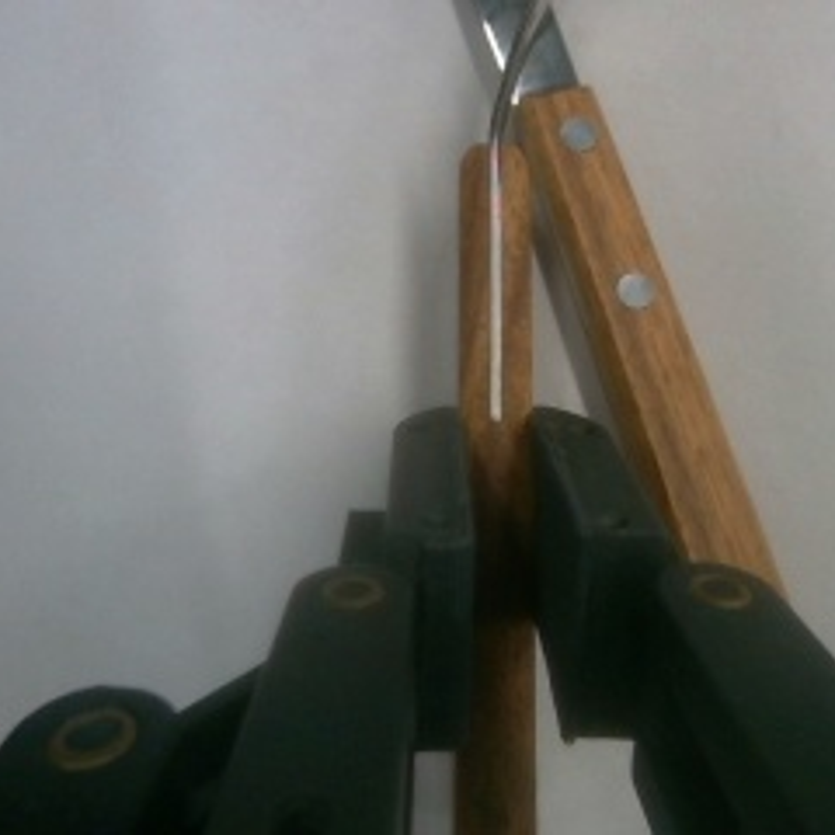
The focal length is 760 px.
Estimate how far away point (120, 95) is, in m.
0.121
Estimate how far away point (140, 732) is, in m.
0.055
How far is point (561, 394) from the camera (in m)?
0.125
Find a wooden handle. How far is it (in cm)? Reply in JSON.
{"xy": [676, 443], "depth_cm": 11.4}
